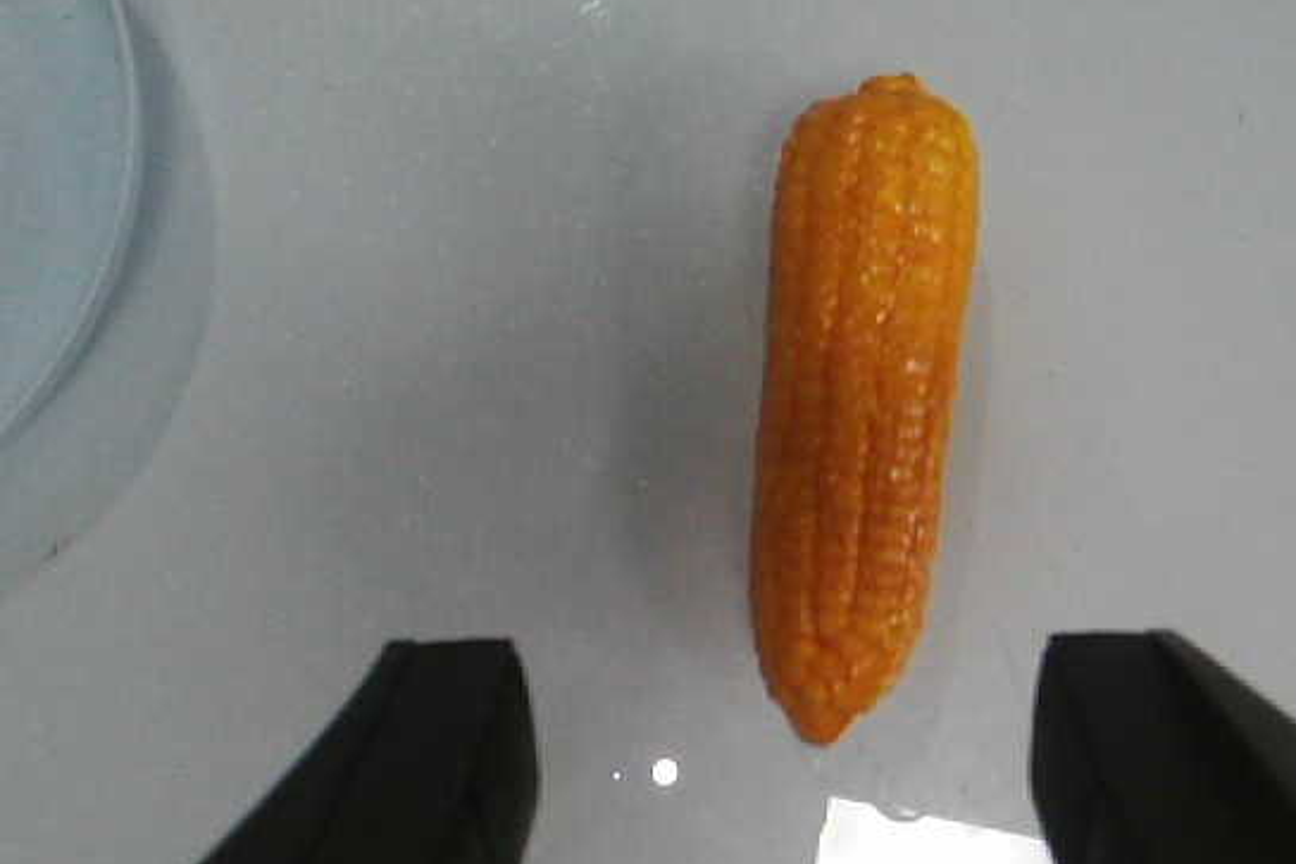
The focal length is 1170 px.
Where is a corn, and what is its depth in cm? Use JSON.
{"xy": [875, 198], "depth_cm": 23.4}
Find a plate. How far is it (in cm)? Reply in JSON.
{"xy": [72, 139], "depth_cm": 27.9}
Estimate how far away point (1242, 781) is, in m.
0.089
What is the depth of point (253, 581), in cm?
27.0
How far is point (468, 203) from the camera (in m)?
0.280
